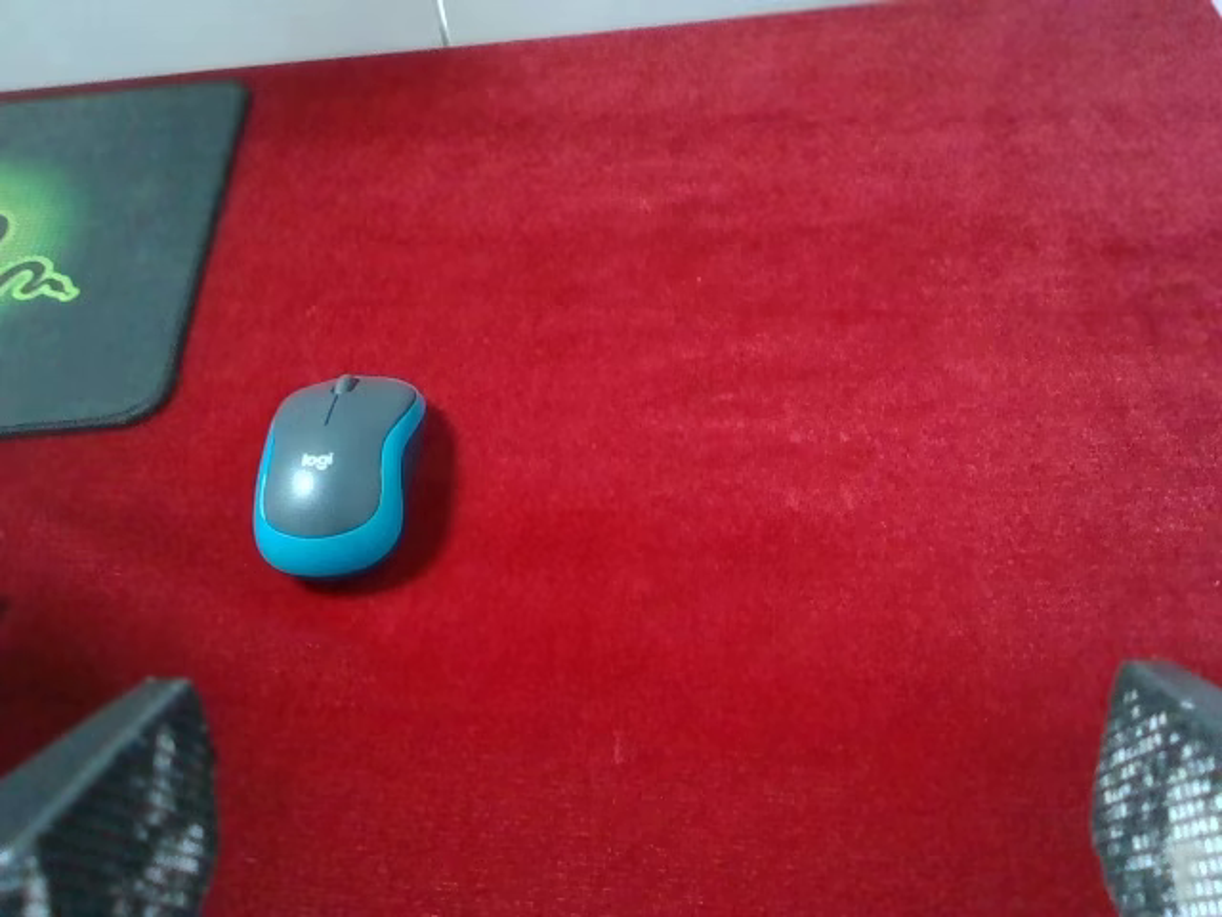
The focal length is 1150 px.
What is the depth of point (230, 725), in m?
0.40
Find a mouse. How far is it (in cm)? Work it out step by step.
Location: (340, 447)
Opposite edges: (260, 461), (406, 489)
Span in pixels = sqrt((406 - 260)^2 + (489 - 461)^2) = 149 px
True span ≈ 5.5 cm
Distance = focal length * true span / span in pixels = 1150 * 5.5 / 149 = 42.4 cm
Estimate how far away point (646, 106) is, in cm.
59.0
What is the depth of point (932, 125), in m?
0.55
